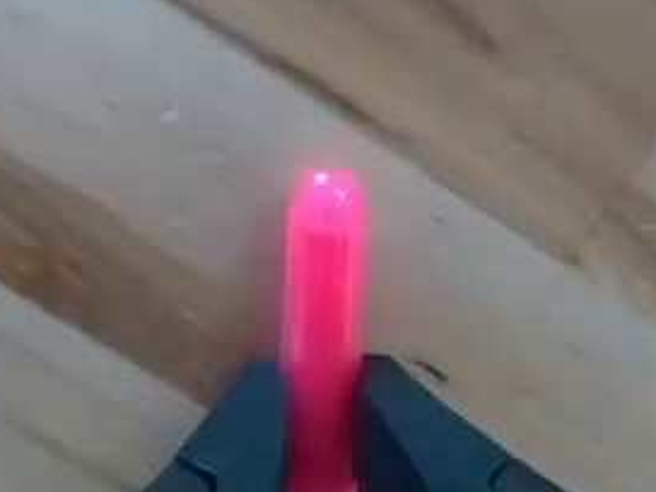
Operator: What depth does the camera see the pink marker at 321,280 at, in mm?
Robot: 80 millimeters
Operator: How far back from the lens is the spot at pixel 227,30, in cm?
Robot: 7.3 centimeters
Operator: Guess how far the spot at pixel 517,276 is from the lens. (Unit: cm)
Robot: 8.3 centimeters
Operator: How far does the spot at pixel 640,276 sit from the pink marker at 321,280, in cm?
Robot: 3.3 centimeters
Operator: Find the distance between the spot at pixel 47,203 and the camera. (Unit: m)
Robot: 0.074 meters
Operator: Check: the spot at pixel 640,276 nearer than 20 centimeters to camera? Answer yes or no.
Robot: yes
